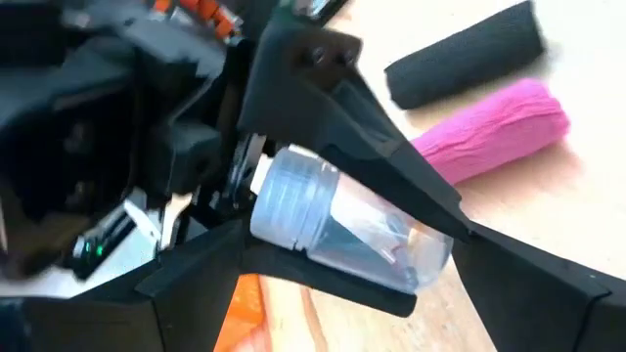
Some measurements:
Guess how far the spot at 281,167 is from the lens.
The depth is 9.6 centimetres.

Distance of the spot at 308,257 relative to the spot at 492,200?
My estimate is 13.3 centimetres.

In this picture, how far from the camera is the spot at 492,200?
It's roughly 18.2 centimetres from the lens.

